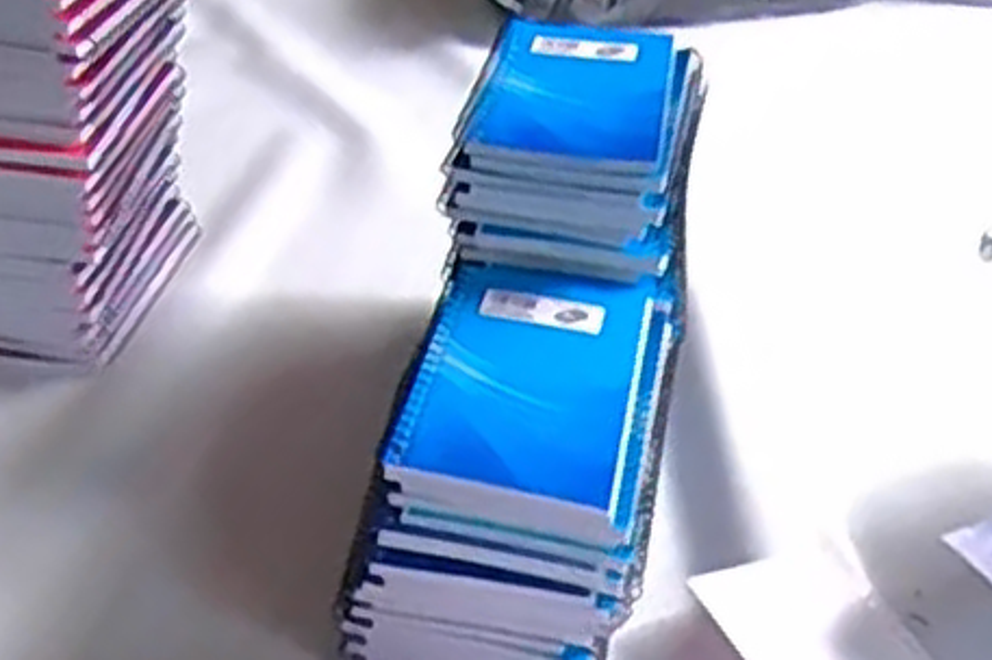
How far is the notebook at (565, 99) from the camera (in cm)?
60.7
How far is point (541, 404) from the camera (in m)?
0.501
